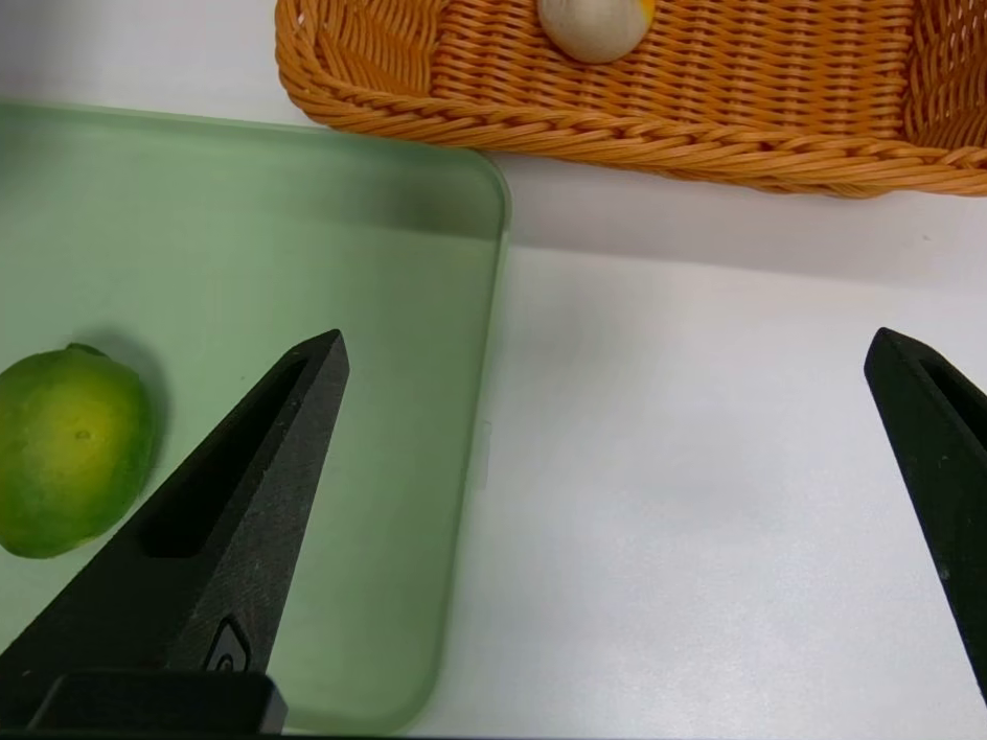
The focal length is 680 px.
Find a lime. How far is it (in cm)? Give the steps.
Position in the image: (60, 449)
Endpoints: (30, 357), (91, 540)
Apparent span = sqrt((91 - 30)**2 + (540 - 357)**2) = 193 px
Physical span ~ 7.8 cm
Distance from the camera = focal length * physical span / apparent span = 680 * 7.8 / 193 = 27.5 cm
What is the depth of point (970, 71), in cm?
28.1
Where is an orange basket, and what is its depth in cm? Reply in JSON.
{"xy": [708, 136], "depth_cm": 23.6}
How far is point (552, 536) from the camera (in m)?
0.30
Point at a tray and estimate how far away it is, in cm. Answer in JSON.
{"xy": [457, 313], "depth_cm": 31.9}
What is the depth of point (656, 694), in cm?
28.9
